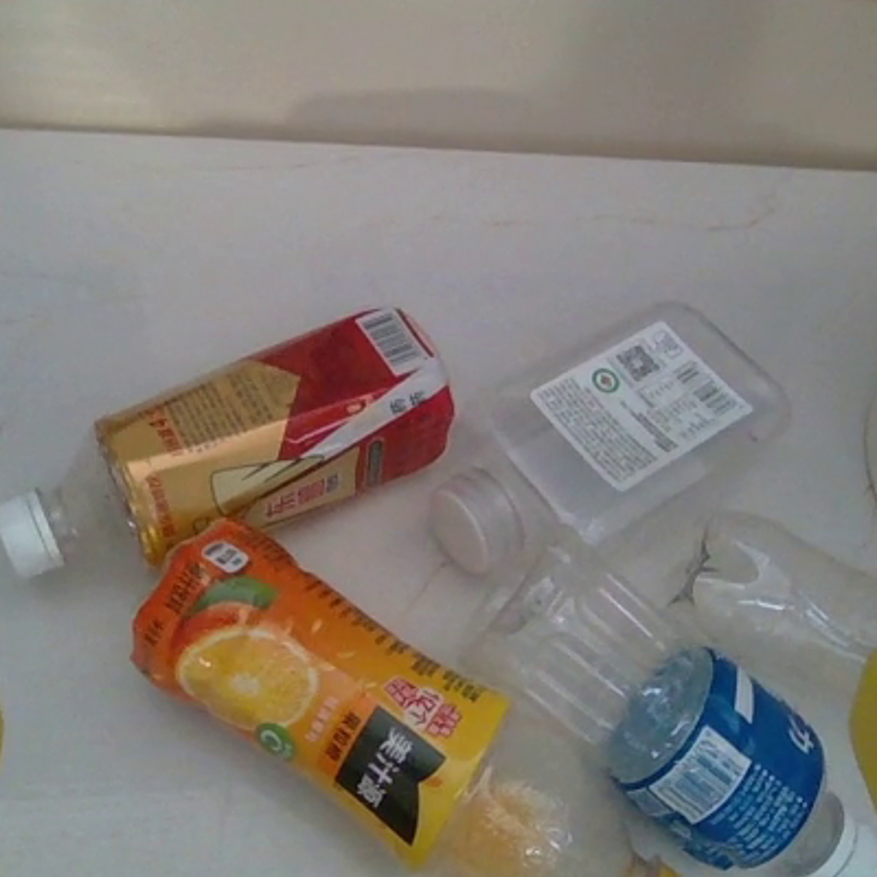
To make the orange fruit label at 312,691 bump the blue label at 709,735 by a sideways shove, should the shove go leftward or rightward, as the camera sees it? rightward
After mirroring the image horizontally, which of the two has the smaller x coordinate, the orange fruit label at 312,691 or the white label at 630,417? the white label
